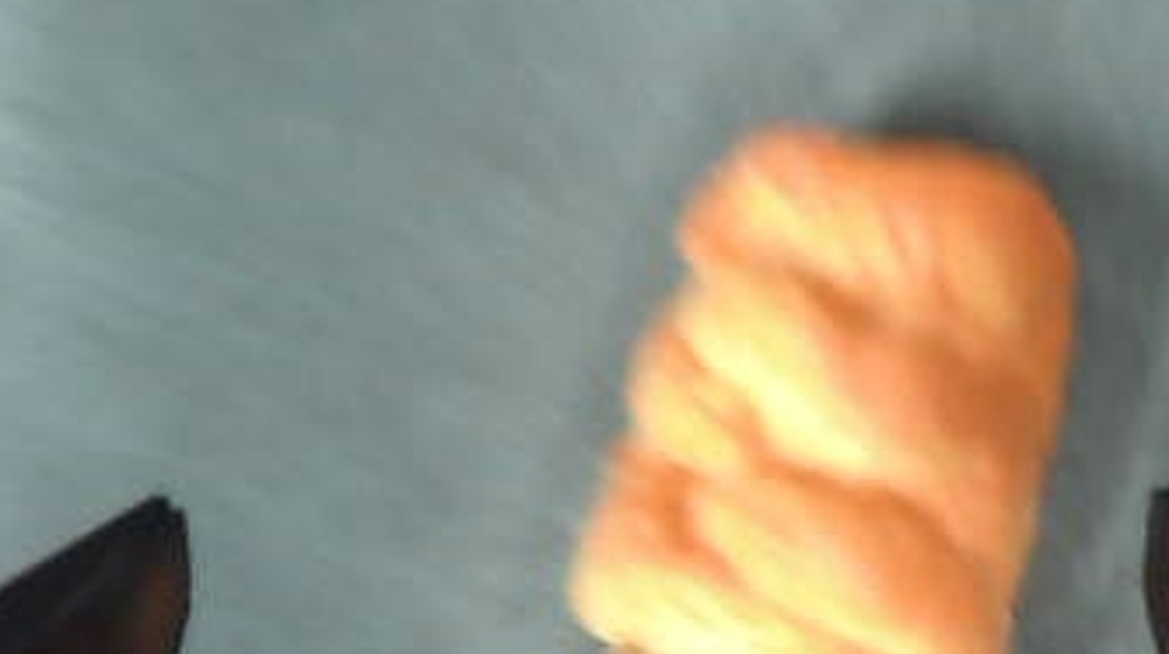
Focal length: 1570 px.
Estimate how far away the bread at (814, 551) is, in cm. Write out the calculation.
True span ≈ 5.8 cm
Edges: (597, 497), (1018, 602)
Apparent span = sqrt((1018 - 597)^2 + (602 - 497)^2) = 434 px
Distance from the camera = focal length * true span / apparent span = 1570 * 5.8 / 434 = 21.0 cm
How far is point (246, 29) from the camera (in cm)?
30.3
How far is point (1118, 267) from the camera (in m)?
0.237
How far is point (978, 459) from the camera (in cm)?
20.2
